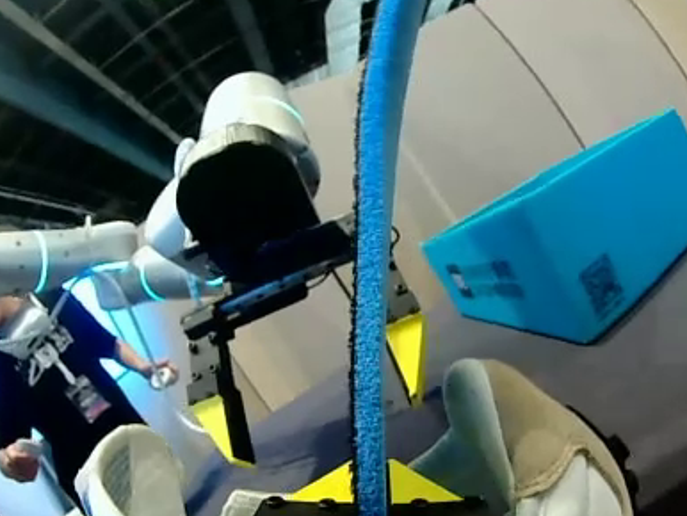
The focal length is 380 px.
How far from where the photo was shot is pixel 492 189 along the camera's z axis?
1.746m

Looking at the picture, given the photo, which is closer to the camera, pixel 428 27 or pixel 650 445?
pixel 650 445

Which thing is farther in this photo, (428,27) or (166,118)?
(166,118)

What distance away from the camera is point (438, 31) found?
1709mm

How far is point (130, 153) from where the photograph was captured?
491.0 centimetres

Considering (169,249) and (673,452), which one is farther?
(169,249)

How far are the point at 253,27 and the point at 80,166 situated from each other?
10.483 feet

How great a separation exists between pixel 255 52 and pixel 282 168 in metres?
5.817

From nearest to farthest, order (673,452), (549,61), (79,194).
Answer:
1. (673,452)
2. (549,61)
3. (79,194)

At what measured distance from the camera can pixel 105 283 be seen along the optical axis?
593 mm

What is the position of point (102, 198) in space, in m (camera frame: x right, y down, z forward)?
(-4.181, -1.219, 5.524)

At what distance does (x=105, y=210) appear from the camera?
5.682m

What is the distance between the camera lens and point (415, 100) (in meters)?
1.794

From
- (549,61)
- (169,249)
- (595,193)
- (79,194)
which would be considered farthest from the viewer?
(79,194)

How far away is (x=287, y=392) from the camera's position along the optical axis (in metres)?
1.864

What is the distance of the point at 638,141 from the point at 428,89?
5.471 feet

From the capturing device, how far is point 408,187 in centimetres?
179.5

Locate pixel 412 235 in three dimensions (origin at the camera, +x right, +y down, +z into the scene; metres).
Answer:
(0.320, -0.109, 1.750)

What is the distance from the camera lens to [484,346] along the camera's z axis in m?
0.425

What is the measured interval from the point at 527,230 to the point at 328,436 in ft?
1.187

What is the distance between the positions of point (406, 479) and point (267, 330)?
180.8 cm

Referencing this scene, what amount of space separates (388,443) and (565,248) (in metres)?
0.251

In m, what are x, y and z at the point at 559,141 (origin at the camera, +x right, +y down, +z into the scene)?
(1.065, -0.642, 1.622)
